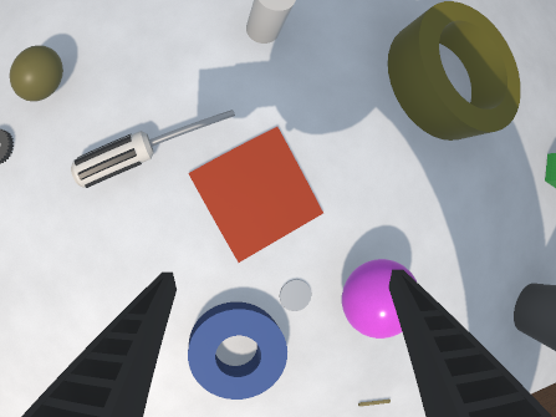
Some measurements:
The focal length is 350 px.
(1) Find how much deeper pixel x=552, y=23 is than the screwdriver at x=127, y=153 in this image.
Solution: 119 mm
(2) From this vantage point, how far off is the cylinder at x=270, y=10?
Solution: 198 mm
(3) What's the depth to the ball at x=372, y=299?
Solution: 212 mm
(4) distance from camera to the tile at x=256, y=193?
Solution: 243 mm
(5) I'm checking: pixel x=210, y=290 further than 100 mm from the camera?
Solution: Yes
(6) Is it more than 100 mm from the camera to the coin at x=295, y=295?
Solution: Yes
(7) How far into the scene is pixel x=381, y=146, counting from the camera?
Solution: 266 mm
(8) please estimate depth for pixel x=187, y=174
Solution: 236 mm
